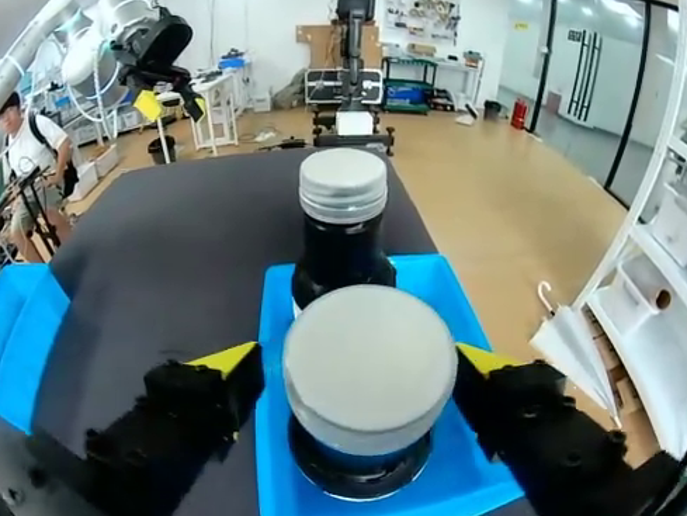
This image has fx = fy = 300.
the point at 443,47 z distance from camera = 3.36 metres
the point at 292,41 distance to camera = 3.19 metres
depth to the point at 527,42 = 2.75 metres
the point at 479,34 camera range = 3.17 metres
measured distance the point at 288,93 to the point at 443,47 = 2.36 metres
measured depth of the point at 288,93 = 3.45 metres
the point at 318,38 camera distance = 2.99 metres
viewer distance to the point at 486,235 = 1.65 metres
